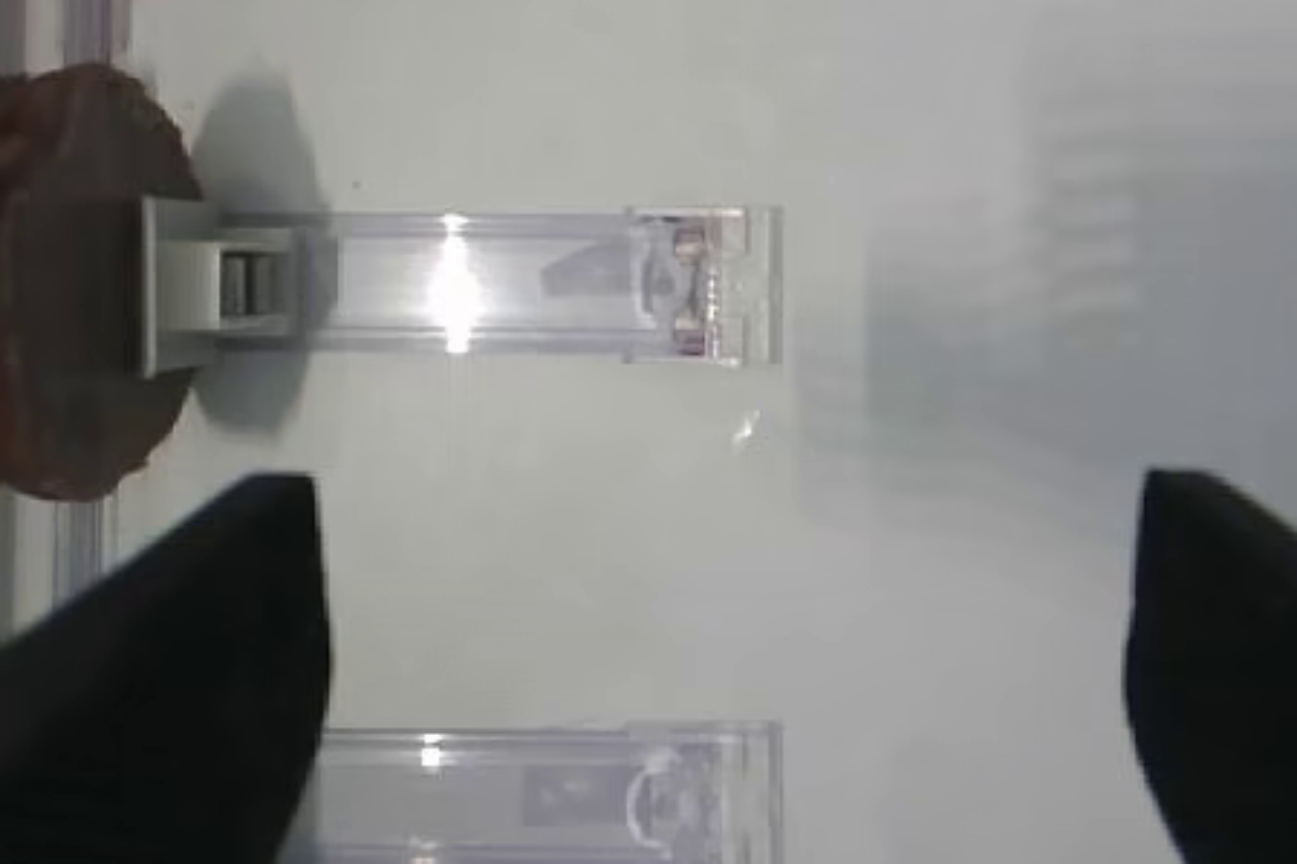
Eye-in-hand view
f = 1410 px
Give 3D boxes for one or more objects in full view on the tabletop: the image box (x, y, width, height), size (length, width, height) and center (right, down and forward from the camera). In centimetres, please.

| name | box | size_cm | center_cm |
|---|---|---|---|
| clear plastic rail | [144, 199, 636, 174] | [13.6, 3.6, 4.3] | [-3.9, -3.4, 32.7] |

